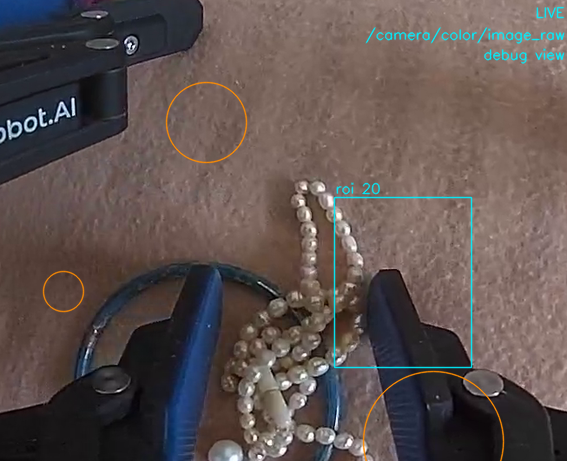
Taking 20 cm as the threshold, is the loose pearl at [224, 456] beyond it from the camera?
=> no
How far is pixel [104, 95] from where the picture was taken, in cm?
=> approximately 9.3 cm
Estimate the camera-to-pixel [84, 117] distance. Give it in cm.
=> approximately 9.3 cm
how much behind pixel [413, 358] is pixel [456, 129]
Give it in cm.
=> approximately 5.0 cm
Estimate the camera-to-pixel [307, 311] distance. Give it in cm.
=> approximately 12.7 cm
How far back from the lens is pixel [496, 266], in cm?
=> approximately 12.5 cm
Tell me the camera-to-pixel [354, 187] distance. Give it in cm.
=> approximately 13.7 cm
